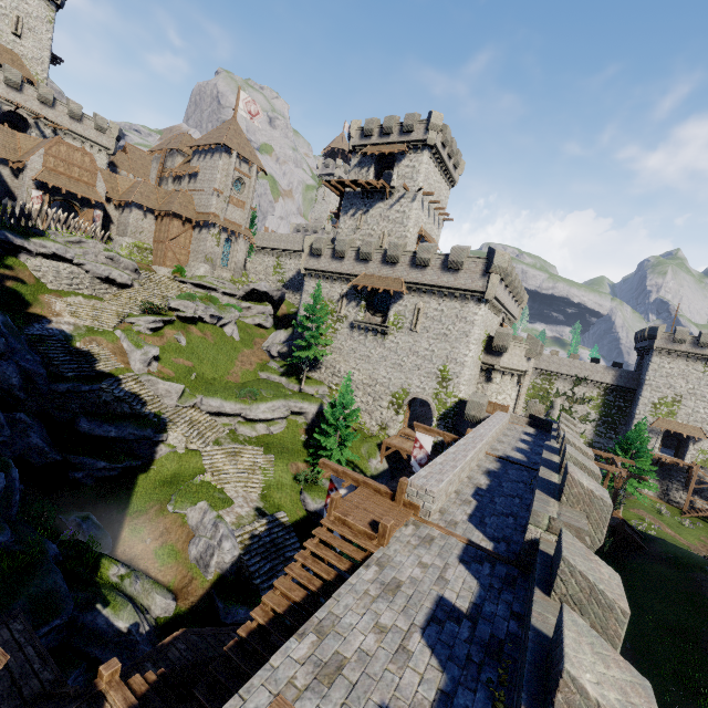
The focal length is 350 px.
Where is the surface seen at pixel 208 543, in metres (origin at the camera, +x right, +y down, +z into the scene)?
(-7.67, 10.01, 18.67)

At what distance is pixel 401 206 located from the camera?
39.8 m

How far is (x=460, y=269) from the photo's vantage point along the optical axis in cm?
3031

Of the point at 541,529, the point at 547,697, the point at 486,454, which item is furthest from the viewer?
the point at 486,454

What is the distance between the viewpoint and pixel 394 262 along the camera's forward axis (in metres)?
33.5

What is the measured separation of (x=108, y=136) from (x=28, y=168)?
21.7m

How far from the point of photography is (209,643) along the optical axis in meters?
12.1

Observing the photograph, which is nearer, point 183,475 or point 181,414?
point 183,475

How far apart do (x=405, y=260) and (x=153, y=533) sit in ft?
92.1

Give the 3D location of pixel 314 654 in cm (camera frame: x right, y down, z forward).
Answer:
(-67, 513, 605)

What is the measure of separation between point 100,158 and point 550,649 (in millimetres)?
66380

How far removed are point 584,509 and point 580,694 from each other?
701 cm

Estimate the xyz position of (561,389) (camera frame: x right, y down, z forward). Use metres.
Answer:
(33.54, 5.81, 57.25)

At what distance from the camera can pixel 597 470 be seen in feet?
42.1

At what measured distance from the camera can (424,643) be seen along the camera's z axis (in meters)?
6.74

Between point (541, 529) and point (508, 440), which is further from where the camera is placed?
point (508, 440)

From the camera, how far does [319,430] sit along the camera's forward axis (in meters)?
28.0

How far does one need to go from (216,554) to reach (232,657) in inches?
494

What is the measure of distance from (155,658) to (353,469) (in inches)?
737

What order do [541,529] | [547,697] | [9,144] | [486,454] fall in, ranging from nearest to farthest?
[547,697]
[541,529]
[486,454]
[9,144]

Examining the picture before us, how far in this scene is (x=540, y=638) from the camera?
604 centimetres

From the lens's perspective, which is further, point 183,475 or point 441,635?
point 183,475

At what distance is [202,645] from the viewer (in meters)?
11.9
